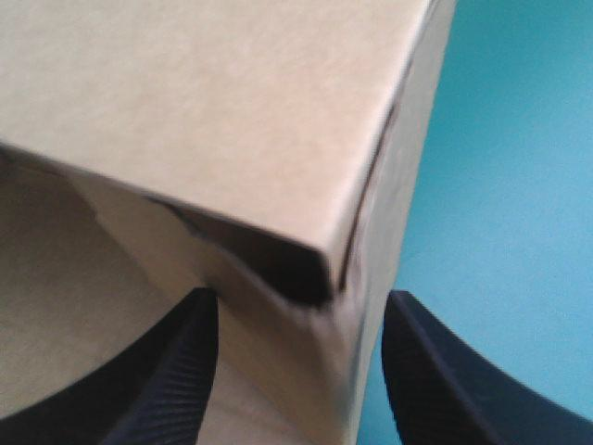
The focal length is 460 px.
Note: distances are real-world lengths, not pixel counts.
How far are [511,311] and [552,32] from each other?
208 mm

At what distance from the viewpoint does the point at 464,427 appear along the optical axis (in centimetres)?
6.9

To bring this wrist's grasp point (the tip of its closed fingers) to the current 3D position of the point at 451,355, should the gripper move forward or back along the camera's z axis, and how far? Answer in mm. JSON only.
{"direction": "back", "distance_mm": 36}

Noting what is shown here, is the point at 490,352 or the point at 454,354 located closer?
the point at 454,354

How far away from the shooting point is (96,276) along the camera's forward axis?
27.7cm

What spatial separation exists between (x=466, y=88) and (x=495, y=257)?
0.122 metres

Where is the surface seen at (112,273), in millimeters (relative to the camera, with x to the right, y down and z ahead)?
(-110, 43, 277)

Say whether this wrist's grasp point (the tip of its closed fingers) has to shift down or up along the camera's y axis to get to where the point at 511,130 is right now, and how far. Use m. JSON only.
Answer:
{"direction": "up", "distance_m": 0.078}

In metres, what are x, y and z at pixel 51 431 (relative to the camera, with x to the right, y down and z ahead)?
(-0.032, 0.030, 0.060)

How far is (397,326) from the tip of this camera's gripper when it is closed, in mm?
28

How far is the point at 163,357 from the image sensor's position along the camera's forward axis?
0.276 feet

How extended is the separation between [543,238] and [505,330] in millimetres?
60

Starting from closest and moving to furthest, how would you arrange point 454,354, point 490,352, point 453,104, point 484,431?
point 484,431 → point 454,354 → point 490,352 → point 453,104

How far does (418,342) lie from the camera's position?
9.2 cm

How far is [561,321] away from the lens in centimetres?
24.6

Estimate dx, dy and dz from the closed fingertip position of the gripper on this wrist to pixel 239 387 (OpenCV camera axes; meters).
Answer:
(-0.030, 0.064, 0.115)

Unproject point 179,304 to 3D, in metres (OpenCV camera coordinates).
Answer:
(-0.027, 0.024, 0.105)

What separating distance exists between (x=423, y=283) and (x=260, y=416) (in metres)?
0.113

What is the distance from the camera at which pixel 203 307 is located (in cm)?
10.4

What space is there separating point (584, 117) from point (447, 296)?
6.01 inches

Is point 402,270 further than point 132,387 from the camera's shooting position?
Yes

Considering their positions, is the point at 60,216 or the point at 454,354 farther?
the point at 60,216

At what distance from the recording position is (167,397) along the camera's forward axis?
3.14 inches

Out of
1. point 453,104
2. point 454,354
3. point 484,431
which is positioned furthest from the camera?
point 453,104

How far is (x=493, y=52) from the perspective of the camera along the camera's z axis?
0.329m

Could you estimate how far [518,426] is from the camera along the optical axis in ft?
0.210

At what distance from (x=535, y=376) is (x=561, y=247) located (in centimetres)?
7.4
